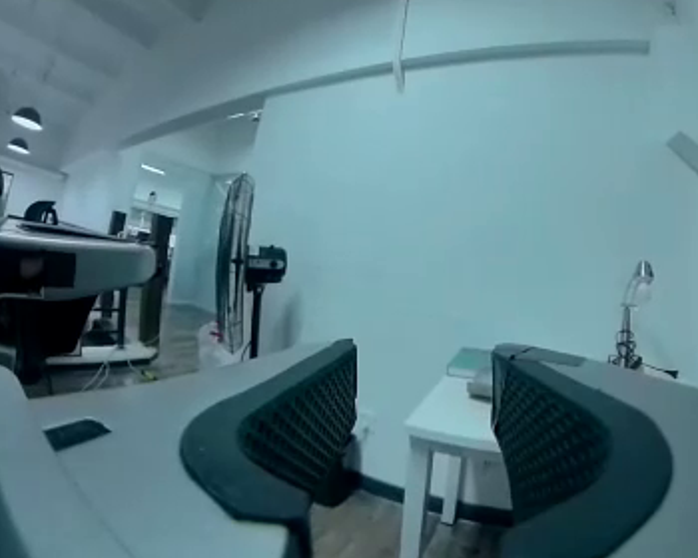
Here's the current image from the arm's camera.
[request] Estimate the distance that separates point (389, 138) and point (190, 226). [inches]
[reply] 114in
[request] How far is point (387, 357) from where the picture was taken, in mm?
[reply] 1291mm
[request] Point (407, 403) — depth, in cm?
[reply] 125cm
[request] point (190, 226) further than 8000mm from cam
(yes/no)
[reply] no
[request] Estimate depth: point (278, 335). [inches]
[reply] 64in
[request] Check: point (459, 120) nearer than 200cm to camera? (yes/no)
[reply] yes
